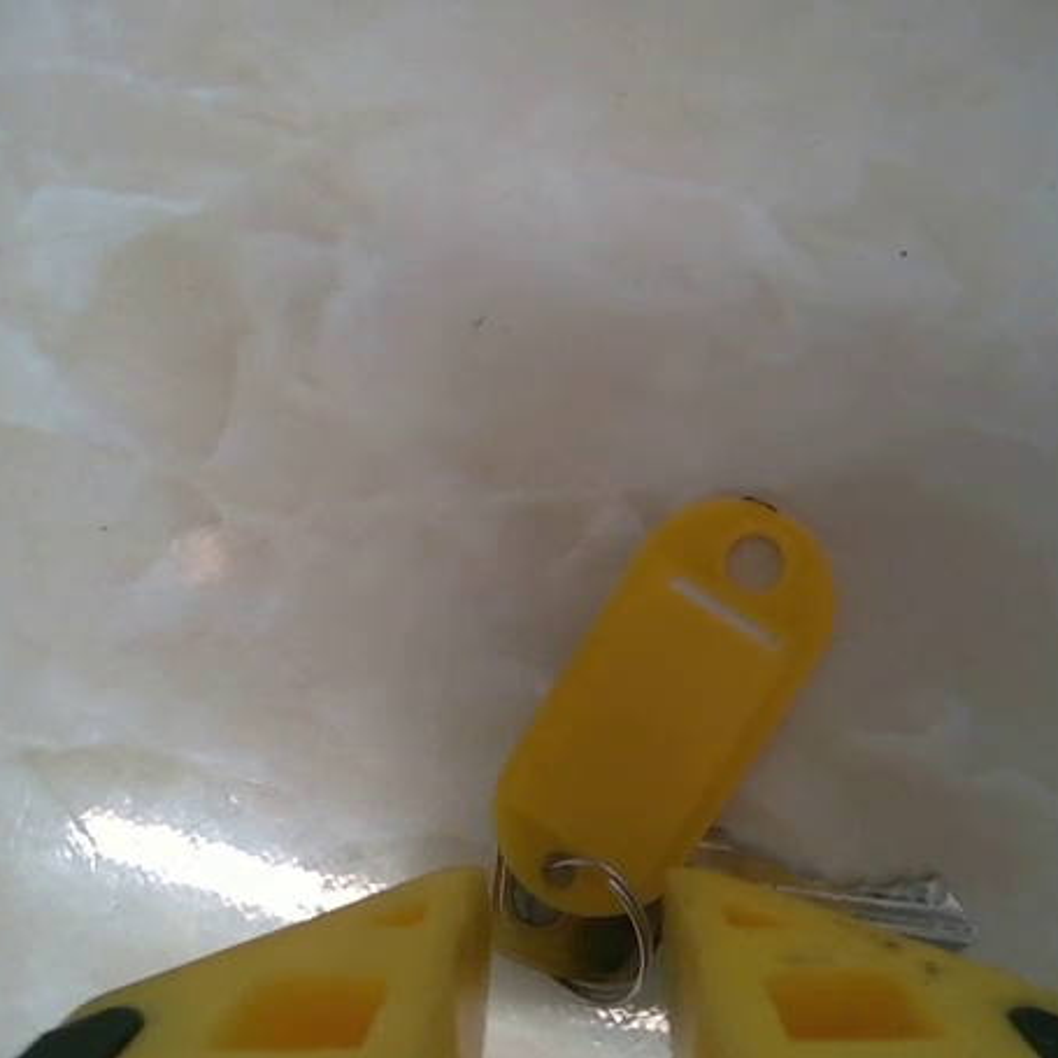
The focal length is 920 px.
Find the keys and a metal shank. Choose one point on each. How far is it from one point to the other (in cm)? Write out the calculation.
Keys: at (677, 687), depth ≈ 9.6 cm
Metal shank: at (875, 896), depth ≈ 10.0 cm
Gap in the image plane ≈ 3.3 cm
Depth gap = 10.0 - 9.6 = 0.4 cm
Straight-line distance = √(gap in the image plane² + depth gap²) = √(3.3² + 0.4²) = 3.3 cm
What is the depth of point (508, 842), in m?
0.100
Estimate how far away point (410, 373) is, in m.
0.102
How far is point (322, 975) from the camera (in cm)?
7.1
